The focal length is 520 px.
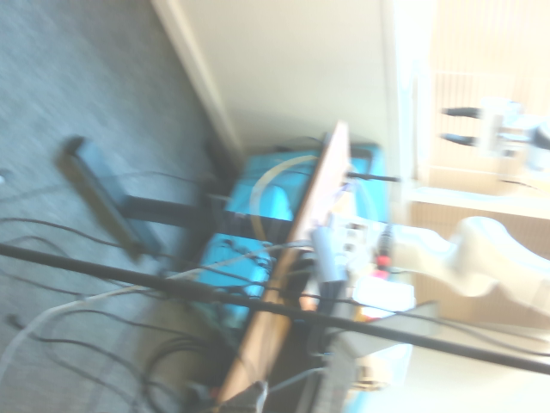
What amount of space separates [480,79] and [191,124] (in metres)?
1.289

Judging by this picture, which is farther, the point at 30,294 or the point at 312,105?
the point at 312,105

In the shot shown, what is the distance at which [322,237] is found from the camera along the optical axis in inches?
45.41

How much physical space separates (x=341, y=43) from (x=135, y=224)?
1088 mm

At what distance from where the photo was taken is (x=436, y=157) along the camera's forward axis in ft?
8.701

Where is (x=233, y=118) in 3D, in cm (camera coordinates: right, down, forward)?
(-21.9, -42.3, 264.8)

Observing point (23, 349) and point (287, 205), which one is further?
point (287, 205)

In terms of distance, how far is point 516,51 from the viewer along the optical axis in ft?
6.462

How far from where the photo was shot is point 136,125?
2.075m

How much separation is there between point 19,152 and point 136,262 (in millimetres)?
732

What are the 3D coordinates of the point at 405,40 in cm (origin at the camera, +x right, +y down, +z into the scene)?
(50.1, -62.8, 204.3)

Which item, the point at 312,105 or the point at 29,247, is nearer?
the point at 29,247

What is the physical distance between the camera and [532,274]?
1.367 metres

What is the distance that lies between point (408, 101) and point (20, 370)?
181.5cm

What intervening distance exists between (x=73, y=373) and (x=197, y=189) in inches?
42.23

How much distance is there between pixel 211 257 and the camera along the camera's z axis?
2.000 metres

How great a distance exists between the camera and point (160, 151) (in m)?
2.266

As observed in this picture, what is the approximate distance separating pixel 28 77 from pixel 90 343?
0.946 m

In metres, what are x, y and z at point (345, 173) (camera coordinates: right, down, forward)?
(0.201, -0.082, 1.526)

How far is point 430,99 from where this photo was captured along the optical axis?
2252mm

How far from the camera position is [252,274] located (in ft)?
5.855
